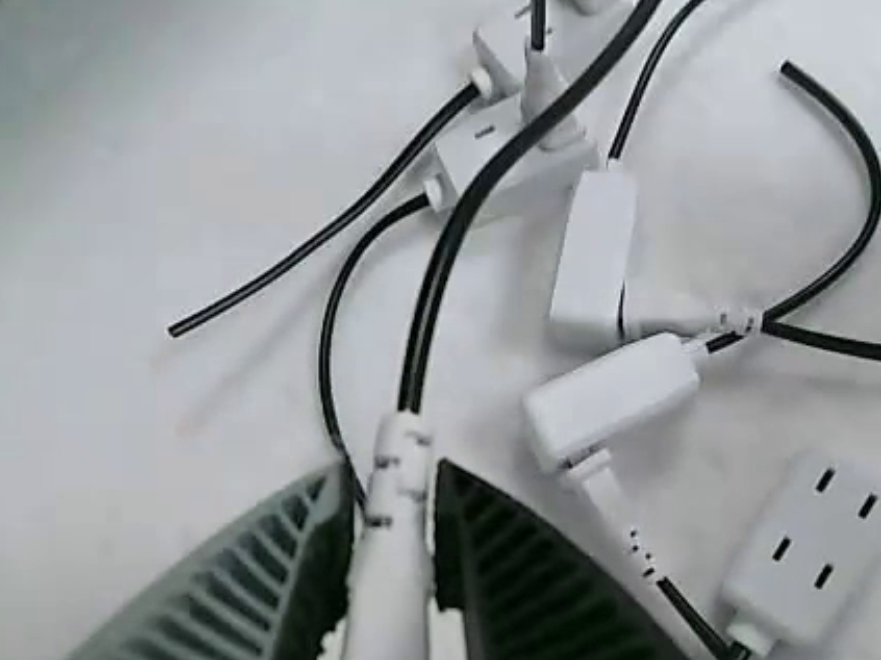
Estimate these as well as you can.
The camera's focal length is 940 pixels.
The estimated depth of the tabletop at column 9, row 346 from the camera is 0.34 m.
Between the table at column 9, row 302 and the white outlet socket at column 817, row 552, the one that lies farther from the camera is the table.
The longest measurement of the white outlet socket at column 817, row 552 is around 0.05 m.
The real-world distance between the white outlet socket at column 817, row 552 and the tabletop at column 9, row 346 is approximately 0.28 m.
